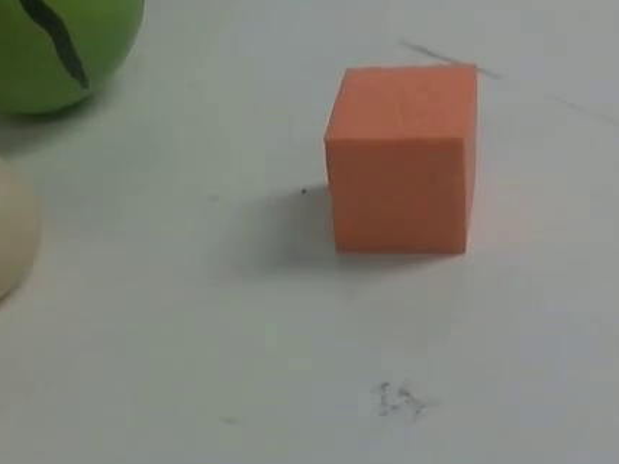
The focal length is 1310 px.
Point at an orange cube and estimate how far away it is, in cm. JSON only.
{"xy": [399, 129], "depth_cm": 32.1}
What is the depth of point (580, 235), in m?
0.333
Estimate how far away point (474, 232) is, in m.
0.342
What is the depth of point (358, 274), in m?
0.339
